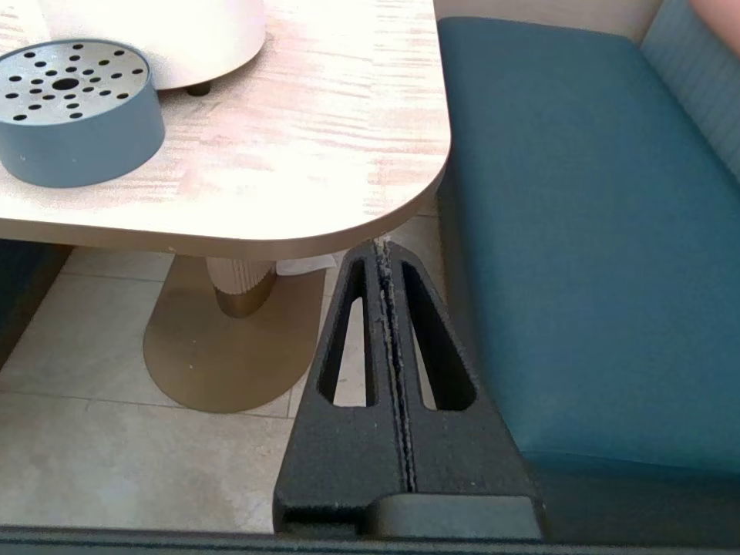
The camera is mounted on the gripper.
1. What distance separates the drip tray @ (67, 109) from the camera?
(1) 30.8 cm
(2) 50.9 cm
1
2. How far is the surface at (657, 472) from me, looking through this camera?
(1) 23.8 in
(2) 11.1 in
1
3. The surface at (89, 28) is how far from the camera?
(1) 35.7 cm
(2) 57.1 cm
1
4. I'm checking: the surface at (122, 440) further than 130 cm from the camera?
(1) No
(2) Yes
1
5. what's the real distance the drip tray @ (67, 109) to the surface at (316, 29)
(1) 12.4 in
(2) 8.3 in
1
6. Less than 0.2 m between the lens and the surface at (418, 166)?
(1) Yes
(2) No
2
